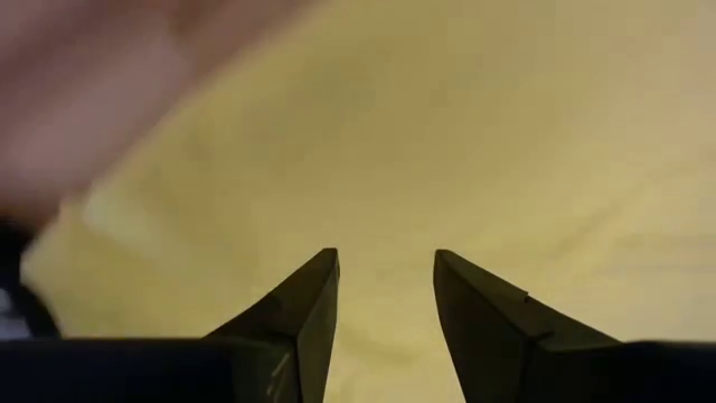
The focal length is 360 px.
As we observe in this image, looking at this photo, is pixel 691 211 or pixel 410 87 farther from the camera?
pixel 691 211

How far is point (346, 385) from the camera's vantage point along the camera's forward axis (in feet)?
0.722

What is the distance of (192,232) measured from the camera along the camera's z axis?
0.492 ft

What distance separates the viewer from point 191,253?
0.512ft

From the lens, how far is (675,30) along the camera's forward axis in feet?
0.389

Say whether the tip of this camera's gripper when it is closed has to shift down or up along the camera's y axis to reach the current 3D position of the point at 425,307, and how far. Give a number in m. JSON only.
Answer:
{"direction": "down", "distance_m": 0.034}

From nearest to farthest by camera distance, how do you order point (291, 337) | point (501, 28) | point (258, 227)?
point (291, 337) < point (501, 28) < point (258, 227)

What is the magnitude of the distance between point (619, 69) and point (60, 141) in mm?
195

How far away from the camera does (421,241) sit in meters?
0.160

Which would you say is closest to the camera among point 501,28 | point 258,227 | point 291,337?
point 291,337

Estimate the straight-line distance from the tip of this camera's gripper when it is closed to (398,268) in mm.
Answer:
60

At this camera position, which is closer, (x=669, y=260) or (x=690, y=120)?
(x=690, y=120)

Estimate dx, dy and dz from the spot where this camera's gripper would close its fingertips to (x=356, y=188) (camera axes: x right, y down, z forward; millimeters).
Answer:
(-12, -25, 34)

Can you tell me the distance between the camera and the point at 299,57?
0.381ft

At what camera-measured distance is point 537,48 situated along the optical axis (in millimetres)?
118

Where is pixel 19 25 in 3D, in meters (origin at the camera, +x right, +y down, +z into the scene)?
(-0.099, -0.052, 0.104)

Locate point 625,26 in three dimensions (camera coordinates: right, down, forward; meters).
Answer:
(0.086, -0.058, 0.117)

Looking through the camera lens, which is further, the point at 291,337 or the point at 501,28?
the point at 501,28

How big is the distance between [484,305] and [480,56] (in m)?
0.084

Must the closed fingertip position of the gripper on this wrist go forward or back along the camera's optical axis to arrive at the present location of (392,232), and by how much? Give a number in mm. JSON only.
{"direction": "forward", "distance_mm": 47}

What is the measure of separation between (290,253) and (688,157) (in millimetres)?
171

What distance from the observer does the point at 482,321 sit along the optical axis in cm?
7.6

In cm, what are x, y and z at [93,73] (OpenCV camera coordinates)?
(-8.4, -4.1, 11.2)

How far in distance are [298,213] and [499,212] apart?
0.279 ft

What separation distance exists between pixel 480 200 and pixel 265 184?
88mm

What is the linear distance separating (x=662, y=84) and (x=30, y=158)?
0.226m

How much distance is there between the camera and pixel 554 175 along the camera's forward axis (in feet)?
0.481
